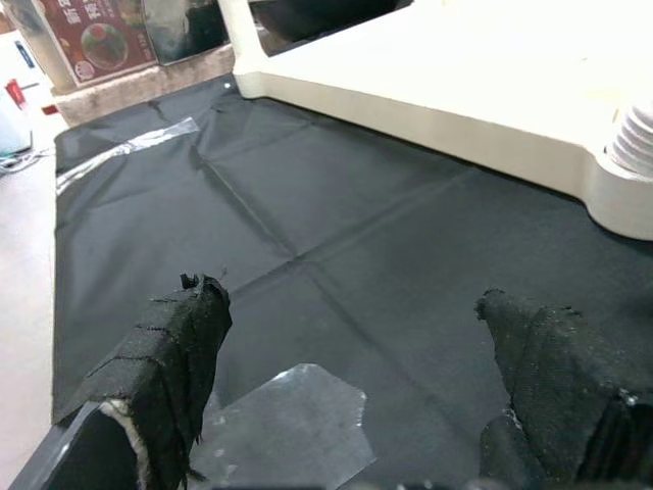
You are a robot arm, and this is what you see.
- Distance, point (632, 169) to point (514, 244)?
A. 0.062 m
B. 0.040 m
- A. 0.062 m
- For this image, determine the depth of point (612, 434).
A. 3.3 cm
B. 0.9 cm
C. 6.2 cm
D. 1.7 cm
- C. 6.2 cm
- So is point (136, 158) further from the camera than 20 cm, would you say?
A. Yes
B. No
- A. Yes
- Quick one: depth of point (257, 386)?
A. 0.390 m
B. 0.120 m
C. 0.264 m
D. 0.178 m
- D. 0.178 m
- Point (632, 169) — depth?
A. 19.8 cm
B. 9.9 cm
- A. 19.8 cm
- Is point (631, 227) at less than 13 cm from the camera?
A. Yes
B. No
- B. No
